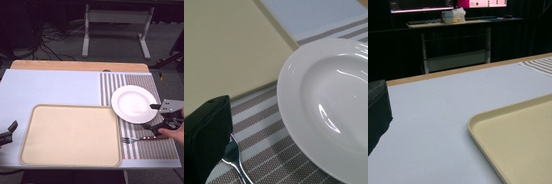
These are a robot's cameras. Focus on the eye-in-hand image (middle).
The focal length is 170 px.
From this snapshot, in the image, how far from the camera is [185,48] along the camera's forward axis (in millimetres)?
267

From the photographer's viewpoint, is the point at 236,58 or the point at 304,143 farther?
the point at 236,58

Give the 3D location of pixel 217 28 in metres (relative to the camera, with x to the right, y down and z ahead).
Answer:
(-0.102, -0.110, 0.298)

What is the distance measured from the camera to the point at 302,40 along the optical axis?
0.993ft

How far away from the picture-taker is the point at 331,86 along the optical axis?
0.244 m

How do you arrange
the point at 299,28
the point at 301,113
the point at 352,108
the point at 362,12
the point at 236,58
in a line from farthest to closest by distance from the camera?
1. the point at 362,12
2. the point at 299,28
3. the point at 236,58
4. the point at 352,108
5. the point at 301,113

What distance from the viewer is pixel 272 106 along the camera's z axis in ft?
0.746

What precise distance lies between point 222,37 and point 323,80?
0.183 meters

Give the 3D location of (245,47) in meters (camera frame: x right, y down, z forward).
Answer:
(-0.049, -0.074, 0.279)

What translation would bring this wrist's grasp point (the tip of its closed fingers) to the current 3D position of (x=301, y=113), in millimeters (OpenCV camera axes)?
(13, 18, 82)

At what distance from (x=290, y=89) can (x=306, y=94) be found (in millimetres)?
28

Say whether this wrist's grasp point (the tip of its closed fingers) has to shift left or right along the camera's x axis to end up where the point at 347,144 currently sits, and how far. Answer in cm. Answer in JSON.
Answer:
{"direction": "right", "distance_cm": 7.0}

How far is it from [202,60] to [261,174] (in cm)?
18.2

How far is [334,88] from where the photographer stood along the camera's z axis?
0.795ft

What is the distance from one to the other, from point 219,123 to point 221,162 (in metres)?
0.125

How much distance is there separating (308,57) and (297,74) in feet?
0.122

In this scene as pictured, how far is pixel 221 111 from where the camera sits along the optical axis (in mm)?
81

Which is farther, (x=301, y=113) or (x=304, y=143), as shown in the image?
(x=301, y=113)

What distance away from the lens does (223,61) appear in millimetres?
259

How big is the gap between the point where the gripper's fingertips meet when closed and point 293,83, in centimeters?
10.3

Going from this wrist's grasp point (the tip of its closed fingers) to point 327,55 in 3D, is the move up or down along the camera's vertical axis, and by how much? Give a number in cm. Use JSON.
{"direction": "up", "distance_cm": 6.1}

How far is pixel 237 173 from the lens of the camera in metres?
0.178

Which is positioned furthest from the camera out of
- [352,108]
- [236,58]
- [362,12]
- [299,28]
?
[362,12]

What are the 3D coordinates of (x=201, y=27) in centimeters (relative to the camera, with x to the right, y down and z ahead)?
(-12.8, -11.2, 29.6)

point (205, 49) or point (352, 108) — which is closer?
point (352, 108)

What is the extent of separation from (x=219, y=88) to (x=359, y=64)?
212 millimetres

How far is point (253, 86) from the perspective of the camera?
0.239 m
